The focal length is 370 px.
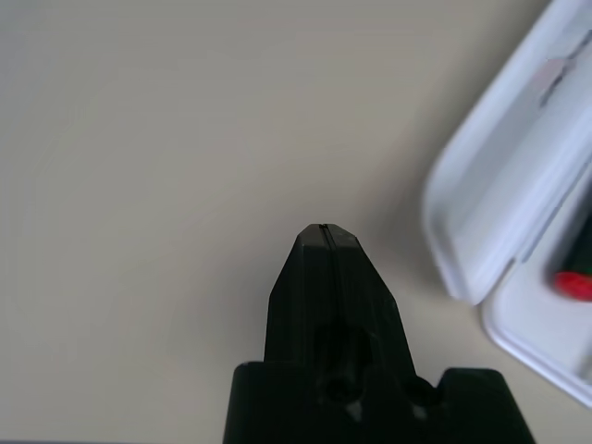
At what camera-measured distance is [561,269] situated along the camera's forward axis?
0.501ft

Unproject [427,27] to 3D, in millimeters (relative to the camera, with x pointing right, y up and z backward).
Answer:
(78, 116, -213)

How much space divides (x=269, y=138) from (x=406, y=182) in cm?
8.1

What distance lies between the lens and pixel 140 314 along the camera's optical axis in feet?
0.633

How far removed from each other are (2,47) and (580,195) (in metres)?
0.411

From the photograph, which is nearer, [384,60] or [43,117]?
[384,60]

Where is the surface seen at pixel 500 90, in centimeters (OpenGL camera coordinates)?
(5.2, 3.4, -9.2)

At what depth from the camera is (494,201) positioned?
0.436 feet

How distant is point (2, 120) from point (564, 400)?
1.230ft

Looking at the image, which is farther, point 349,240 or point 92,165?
point 92,165

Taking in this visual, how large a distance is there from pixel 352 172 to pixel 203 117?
10.1cm

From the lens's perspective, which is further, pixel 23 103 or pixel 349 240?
pixel 23 103

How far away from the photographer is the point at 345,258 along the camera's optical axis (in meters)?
0.095

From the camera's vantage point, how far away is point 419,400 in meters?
0.061

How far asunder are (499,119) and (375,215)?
81mm

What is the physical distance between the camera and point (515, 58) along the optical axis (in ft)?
0.303

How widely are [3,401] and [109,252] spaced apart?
9.4 centimetres

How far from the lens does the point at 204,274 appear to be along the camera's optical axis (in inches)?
7.56

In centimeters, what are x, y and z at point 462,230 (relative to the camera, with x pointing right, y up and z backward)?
(5.7, -0.2, -12.3)

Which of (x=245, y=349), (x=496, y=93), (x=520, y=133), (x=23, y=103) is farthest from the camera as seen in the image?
(x=23, y=103)

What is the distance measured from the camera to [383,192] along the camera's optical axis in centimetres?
18.5

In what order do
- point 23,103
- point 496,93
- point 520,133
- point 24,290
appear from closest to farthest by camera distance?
point 496,93 → point 520,133 → point 24,290 → point 23,103

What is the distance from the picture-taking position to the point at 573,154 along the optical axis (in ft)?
0.526
